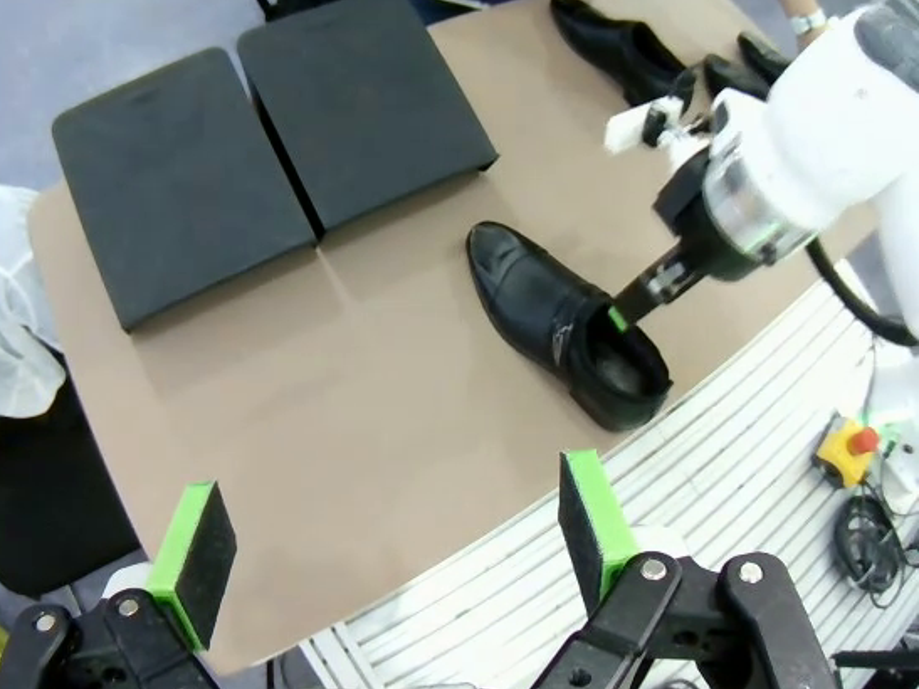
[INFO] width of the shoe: 10 centimeters
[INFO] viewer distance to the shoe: 59 centimeters
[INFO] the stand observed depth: 64 centimeters
